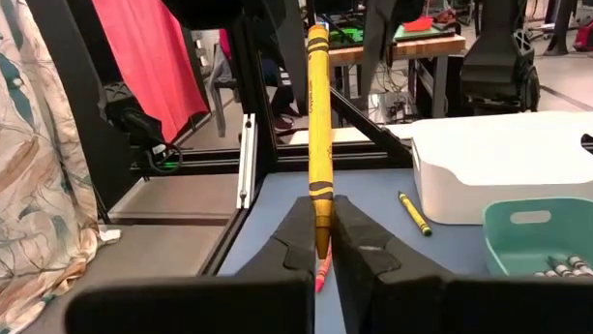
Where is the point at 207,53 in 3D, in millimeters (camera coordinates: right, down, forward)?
(-901, -1146, 3144)

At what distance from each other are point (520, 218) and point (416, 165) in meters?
0.123

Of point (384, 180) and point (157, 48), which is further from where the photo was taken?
point (157, 48)

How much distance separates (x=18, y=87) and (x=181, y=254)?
1.118 m

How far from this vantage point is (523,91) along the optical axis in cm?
43.5

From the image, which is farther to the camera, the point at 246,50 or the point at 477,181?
the point at 246,50

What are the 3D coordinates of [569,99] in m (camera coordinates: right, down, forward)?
(2.317, -0.574, 2.674)

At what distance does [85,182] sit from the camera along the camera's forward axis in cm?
176.5

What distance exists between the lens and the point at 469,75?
0.460 meters

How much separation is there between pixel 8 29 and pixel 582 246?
2.064 m

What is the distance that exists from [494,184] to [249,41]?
1.176 ft

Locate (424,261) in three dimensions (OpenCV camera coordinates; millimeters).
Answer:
(26, 19, 64)

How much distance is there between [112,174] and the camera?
219.7cm

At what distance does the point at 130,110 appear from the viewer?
555 millimetres

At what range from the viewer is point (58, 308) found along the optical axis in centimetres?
145.5

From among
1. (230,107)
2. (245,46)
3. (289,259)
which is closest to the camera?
(289,259)

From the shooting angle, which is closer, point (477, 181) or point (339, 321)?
point (339, 321)

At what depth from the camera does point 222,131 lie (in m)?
2.978

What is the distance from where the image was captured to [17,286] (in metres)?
1.493

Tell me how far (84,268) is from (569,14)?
17.965ft

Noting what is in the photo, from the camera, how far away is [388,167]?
50.0 cm

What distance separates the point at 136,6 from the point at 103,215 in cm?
165.6

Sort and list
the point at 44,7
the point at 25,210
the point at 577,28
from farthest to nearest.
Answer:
the point at 577,28 > the point at 44,7 > the point at 25,210
